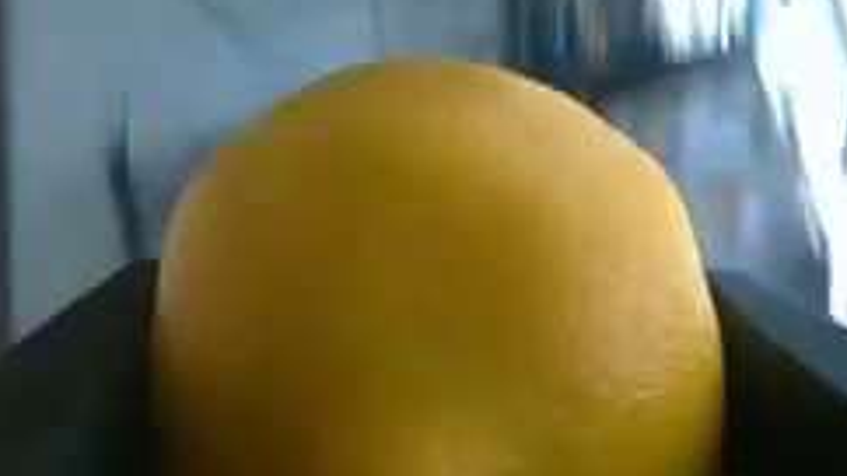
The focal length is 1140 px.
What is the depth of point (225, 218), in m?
0.09
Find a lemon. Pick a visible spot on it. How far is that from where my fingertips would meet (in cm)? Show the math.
Where the fingertips would meet: at (450, 304), depth ≈ 10.9 cm
Lemon: at (442, 369), depth ≈ 8.1 cm
Ahead = object depth - fingertip depth = 8.1 - 10.9 = -2.8 cm
Right of the fingertips ≈ -0.3 cm
Down from the fingertips ≈ 0.0 cm
Total distance = √(ahead² + right² + down²) = √((-2.8)² + (-0.3)² + 0.0²) = 2.8 cm
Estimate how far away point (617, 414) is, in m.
0.08
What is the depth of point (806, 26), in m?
2.92
